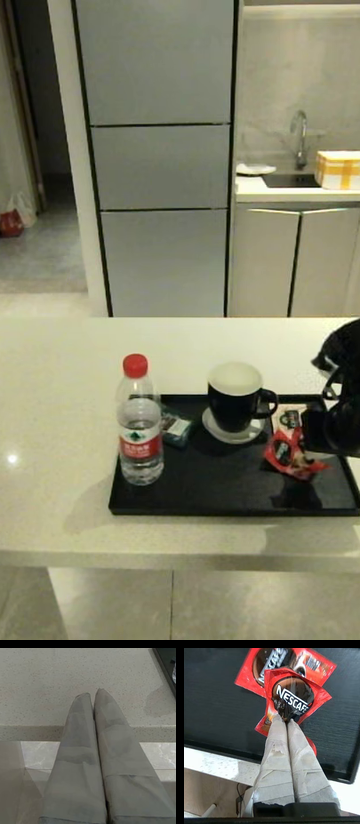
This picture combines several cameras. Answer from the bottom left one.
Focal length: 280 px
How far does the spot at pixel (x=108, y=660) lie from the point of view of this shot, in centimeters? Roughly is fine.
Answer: ~64 cm.
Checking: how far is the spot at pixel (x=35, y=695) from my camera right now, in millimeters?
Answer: ~531 mm.
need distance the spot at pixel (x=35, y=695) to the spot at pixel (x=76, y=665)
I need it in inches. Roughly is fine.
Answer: ~6 in.
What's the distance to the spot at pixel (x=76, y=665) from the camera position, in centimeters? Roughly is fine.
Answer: ~62 cm.
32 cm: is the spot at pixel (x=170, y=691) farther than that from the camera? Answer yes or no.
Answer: Yes.
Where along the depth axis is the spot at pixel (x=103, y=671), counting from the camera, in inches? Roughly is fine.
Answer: ~24 in.
